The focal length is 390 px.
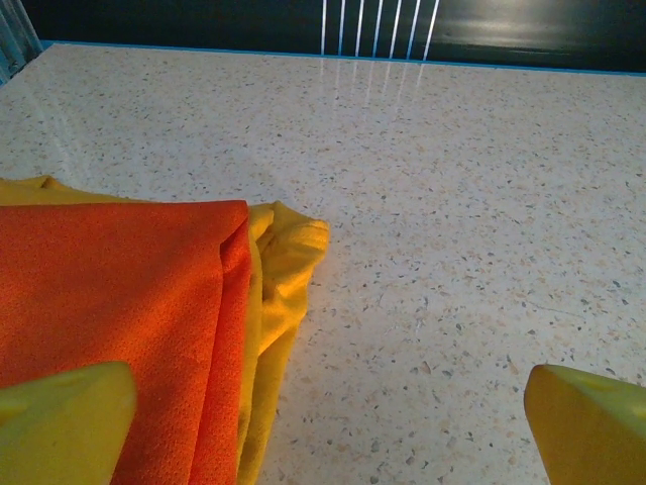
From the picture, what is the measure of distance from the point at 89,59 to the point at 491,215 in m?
0.38

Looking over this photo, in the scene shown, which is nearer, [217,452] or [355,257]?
[217,452]

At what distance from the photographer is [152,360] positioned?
0.13 metres

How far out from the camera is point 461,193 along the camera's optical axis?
259mm

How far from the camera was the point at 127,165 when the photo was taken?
0.865 ft

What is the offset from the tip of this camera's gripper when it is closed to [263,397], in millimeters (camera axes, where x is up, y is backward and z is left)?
(-27, -62, 25)

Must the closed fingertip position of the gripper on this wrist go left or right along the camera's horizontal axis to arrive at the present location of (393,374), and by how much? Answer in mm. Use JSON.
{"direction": "right", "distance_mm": 30}

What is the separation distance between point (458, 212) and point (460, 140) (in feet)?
0.27

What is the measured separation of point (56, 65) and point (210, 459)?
15.36 inches

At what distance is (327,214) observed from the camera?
24.0 centimetres

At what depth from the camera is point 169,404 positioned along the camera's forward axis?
11.8 centimetres

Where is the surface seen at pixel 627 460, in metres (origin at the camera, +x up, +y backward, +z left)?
(-0.035, -0.063, -0.049)

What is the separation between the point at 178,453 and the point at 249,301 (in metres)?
0.06

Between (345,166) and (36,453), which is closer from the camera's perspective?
(36,453)

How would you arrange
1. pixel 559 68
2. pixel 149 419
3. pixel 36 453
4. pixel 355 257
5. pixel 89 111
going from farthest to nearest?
pixel 559 68 → pixel 89 111 → pixel 355 257 → pixel 149 419 → pixel 36 453

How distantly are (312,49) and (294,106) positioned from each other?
0.13 metres

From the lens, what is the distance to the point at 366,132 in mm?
302

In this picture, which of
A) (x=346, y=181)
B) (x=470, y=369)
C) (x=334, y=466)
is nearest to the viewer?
(x=334, y=466)

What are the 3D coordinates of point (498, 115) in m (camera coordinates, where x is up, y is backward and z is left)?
(0.106, -0.329, -0.148)

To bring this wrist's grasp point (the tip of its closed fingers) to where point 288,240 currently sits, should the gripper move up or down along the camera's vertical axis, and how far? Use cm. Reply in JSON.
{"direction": "up", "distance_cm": 3.5}

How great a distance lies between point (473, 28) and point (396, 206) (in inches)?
10.72

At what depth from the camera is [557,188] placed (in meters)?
0.27

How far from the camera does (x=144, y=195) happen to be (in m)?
0.24

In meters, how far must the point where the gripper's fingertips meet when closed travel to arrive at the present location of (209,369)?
0.05

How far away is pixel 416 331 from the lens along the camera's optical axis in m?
0.19

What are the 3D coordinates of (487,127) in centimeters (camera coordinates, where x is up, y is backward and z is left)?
(9.2, -31.6, -13.3)

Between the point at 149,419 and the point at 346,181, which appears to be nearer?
the point at 149,419
